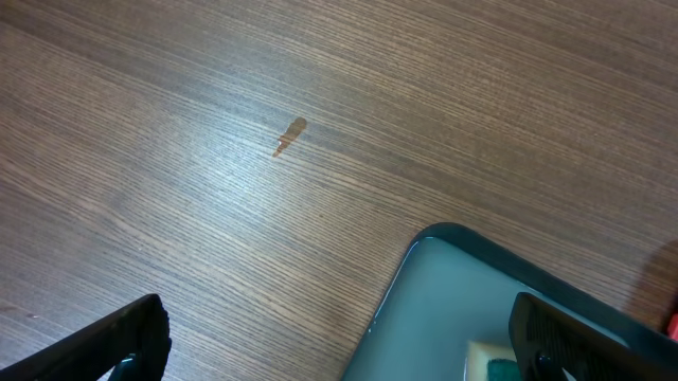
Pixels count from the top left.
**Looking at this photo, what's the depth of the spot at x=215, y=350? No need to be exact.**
The photo places the spot at x=215, y=350 at a depth of 9 inches.

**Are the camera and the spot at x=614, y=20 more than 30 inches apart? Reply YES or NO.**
NO.

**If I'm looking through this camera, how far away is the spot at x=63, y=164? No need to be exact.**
The depth of the spot at x=63, y=164 is 10 inches.

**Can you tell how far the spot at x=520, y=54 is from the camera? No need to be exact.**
In this image, the depth of the spot at x=520, y=54 is roughly 10 inches.

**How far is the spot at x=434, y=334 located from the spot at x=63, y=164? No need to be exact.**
The Euclidean distance from the spot at x=434, y=334 to the spot at x=63, y=164 measures 12 inches.

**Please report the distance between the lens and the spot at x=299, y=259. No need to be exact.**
The z-distance from the camera to the spot at x=299, y=259 is 10 inches.

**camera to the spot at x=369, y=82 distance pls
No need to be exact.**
From the viewpoint of this photo, the spot at x=369, y=82 is 10 inches away.

